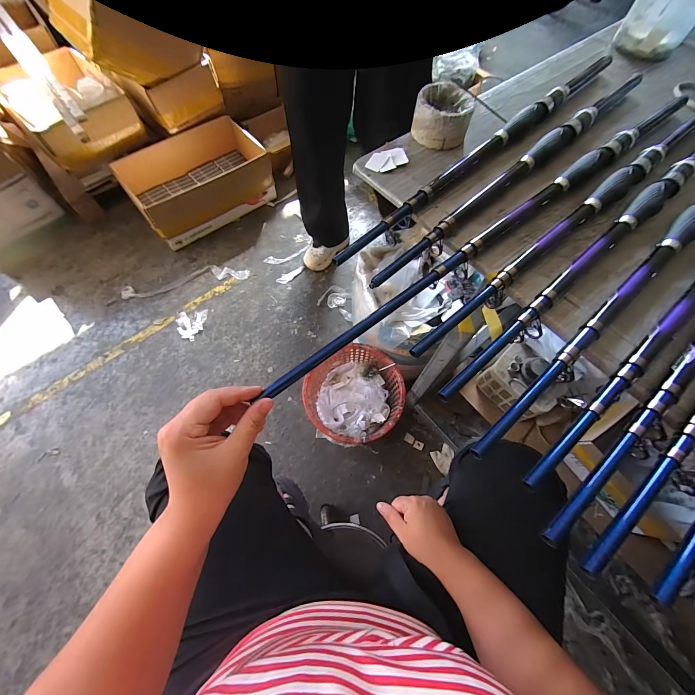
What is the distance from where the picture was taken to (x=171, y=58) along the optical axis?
47.24 inches

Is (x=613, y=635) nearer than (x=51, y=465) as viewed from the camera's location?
Yes

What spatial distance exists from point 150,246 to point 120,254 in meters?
0.13

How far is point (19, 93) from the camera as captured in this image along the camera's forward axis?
1.22m

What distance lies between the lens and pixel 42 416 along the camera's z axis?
105.2 cm

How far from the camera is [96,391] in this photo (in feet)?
3.60

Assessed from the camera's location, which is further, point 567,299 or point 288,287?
point 288,287

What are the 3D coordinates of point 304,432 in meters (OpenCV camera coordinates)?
(-0.148, 0.296, 1.052)

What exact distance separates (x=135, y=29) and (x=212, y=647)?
1.78 m

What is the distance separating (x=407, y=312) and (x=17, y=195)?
1.68 metres

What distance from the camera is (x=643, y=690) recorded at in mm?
787

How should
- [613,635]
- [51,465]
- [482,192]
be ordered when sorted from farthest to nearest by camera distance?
[51,465] → [613,635] → [482,192]

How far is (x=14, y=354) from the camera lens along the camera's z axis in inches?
45.83

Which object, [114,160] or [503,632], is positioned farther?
[114,160]

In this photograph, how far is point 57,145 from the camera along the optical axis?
3.806ft

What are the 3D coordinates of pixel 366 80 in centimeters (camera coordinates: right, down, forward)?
(5.0, -69.2, 78.6)

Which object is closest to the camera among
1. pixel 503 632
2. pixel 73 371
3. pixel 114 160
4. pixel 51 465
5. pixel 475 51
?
pixel 503 632

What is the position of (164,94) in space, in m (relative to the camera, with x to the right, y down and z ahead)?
(-0.757, -1.049, 1.256)

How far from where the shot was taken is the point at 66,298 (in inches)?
49.32

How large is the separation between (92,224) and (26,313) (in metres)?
0.48

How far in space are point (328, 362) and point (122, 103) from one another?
53.20 inches

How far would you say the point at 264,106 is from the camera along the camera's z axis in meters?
1.58

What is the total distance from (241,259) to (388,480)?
109.9 centimetres
